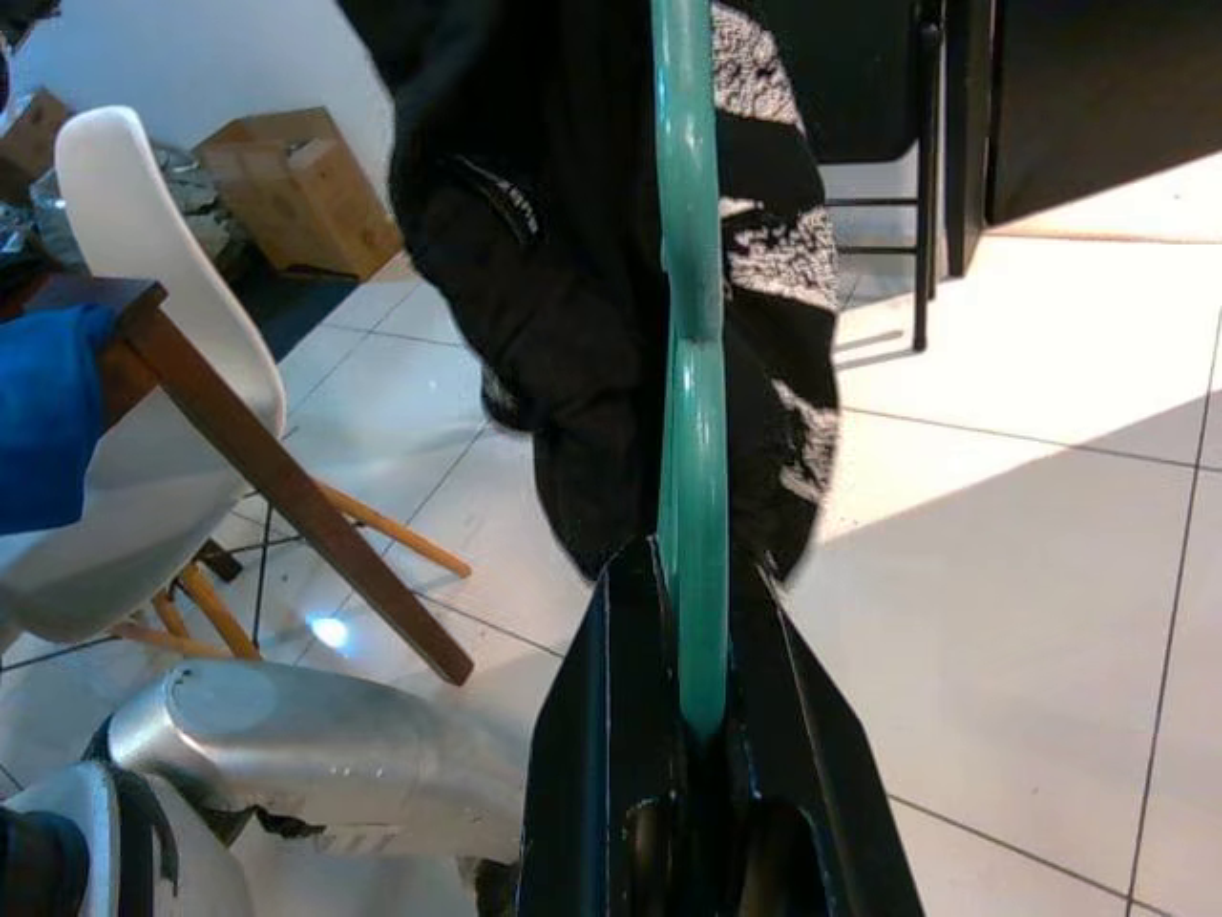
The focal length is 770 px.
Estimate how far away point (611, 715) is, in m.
0.07
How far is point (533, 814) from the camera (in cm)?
6.7
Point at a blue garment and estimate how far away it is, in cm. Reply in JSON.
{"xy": [48, 371], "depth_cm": 60.1}
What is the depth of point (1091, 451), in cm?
96.4
